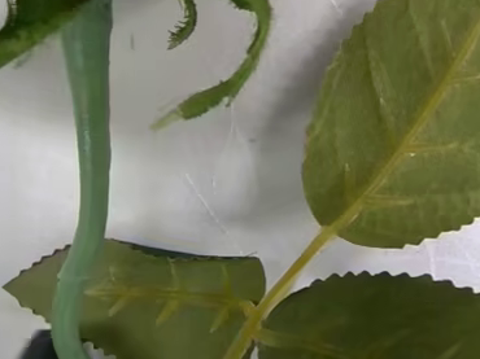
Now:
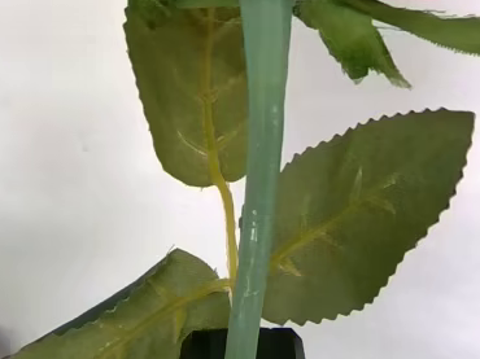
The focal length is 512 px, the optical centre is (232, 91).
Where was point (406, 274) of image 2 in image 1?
out of view
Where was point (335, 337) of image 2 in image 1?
out of view
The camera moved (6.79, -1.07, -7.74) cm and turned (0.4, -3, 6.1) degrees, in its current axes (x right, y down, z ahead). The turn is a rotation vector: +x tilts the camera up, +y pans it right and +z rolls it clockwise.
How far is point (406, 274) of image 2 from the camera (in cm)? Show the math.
In image 1: out of view, so can't triangulate
Estimated depth ≈ 19.9 cm
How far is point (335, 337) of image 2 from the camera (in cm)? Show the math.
In image 1: out of view, so can't triangulate
Estimated depth ≈ 20.2 cm
